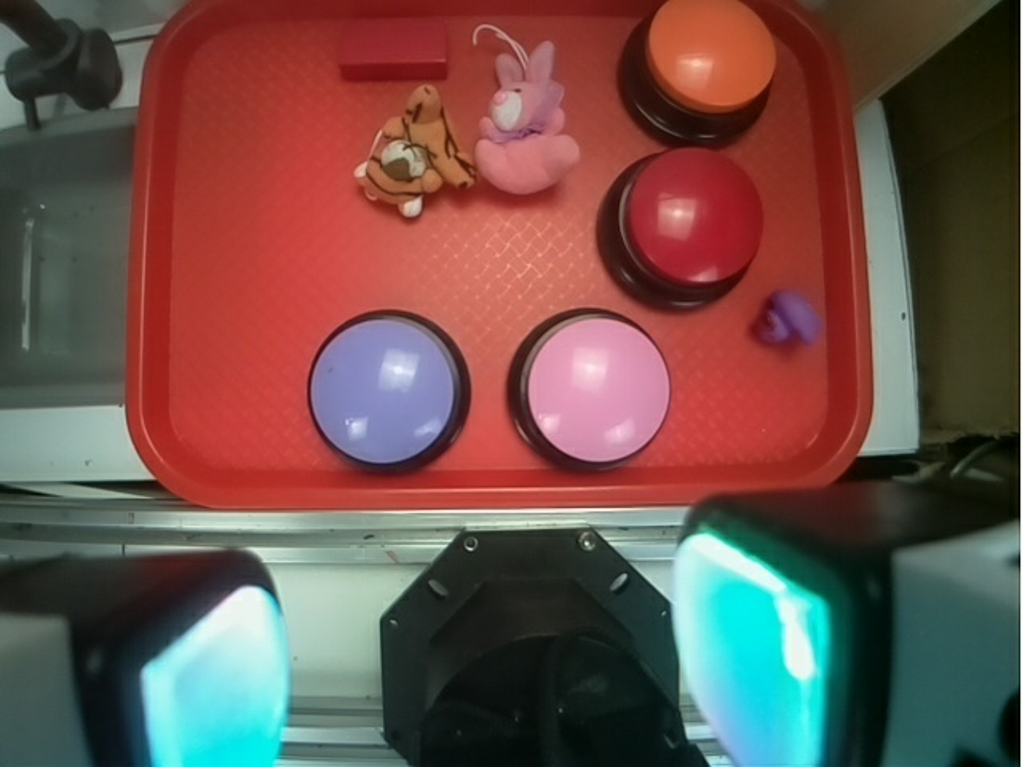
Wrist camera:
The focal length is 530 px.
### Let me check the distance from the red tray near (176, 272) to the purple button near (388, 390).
5.8 in.

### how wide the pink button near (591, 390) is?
2.8 in.

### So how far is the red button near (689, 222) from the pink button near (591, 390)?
3.8 in.

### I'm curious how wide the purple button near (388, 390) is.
3.1 in.

